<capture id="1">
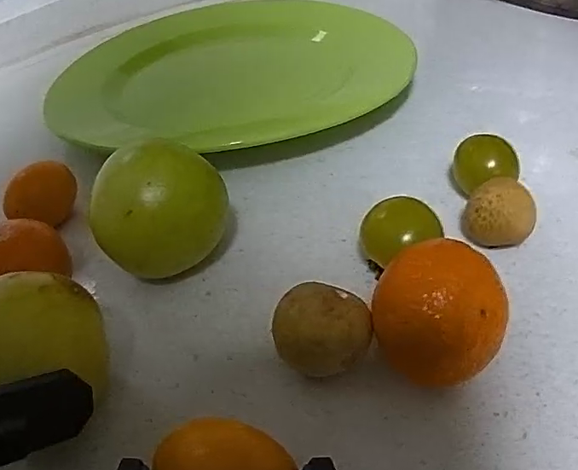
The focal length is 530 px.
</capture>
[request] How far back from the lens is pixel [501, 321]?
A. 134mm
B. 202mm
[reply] A
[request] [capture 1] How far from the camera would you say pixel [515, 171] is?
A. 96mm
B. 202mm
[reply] B
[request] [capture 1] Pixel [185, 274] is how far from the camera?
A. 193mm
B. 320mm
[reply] A
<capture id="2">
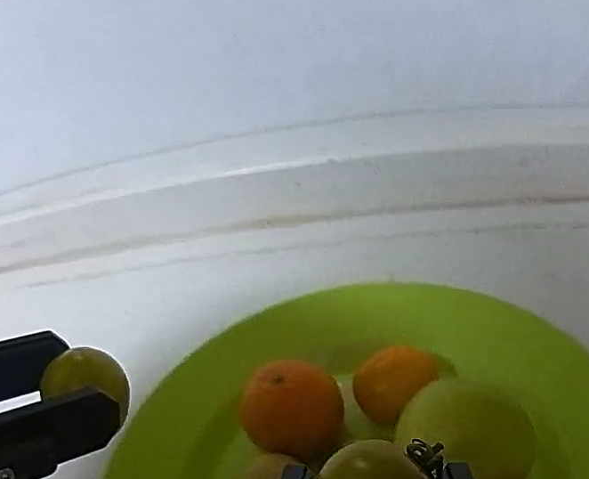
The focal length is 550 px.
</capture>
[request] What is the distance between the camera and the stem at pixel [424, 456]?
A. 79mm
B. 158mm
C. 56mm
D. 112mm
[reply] D
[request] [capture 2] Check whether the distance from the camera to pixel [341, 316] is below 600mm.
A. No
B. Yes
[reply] B
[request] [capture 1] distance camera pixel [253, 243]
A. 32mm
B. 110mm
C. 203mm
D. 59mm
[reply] C
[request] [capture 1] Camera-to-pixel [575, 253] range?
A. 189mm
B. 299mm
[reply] A
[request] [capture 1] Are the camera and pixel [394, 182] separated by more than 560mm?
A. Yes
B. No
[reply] B
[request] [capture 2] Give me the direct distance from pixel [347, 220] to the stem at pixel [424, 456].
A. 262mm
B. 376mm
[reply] A
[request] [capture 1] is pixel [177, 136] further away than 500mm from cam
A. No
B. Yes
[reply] A
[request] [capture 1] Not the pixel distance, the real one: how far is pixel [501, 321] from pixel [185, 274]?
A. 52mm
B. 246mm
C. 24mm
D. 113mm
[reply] D
